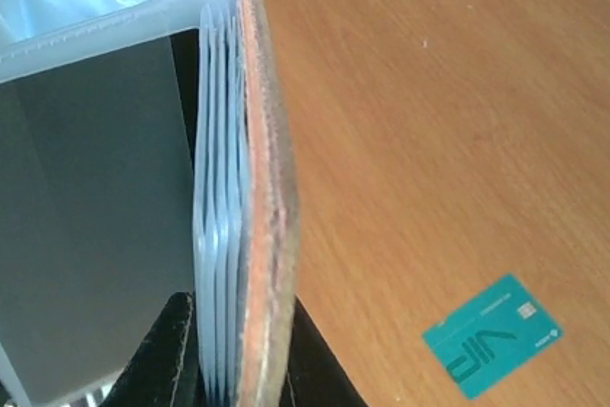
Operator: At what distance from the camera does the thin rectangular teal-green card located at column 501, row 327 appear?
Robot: It's about 41.8 cm away.
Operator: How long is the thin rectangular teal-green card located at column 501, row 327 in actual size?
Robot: I'd guess 8.5 cm.
